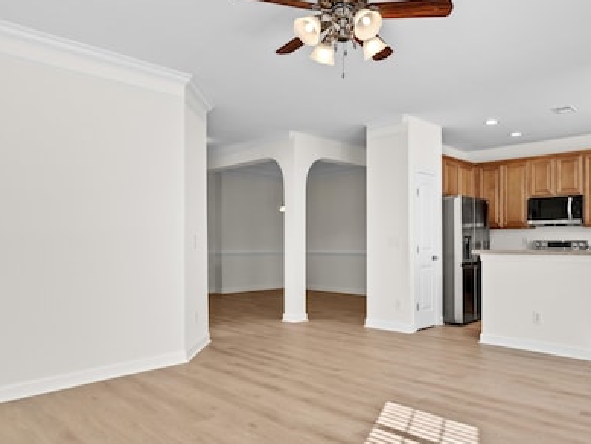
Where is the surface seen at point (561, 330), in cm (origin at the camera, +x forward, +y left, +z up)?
(414, -265, -108)

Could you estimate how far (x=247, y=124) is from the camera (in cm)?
602

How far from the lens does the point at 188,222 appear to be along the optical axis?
446 cm

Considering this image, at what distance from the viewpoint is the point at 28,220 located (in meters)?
3.54

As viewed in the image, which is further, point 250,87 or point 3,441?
point 250,87

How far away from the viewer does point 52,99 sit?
3706 millimetres

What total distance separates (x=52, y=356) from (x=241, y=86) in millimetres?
2923

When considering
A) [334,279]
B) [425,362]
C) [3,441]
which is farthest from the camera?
[334,279]

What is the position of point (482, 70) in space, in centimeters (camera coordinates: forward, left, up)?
(400, -172, 137)

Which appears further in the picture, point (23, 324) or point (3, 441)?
point (23, 324)

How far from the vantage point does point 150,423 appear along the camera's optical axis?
284cm

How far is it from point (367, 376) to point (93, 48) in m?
3.46

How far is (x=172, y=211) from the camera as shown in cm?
429

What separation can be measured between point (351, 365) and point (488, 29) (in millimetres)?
2986

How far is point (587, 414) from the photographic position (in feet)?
8.82

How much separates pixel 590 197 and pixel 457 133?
6.70 feet

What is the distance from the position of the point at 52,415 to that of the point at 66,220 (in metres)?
1.47

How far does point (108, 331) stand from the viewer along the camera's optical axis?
386 centimetres

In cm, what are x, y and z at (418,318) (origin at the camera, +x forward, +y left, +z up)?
(554, -159, -124)

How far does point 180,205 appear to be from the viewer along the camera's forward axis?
14.2 feet

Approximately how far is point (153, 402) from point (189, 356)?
1.14 m

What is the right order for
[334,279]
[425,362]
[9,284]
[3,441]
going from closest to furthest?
[3,441]
[9,284]
[425,362]
[334,279]

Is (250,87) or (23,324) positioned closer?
(23,324)
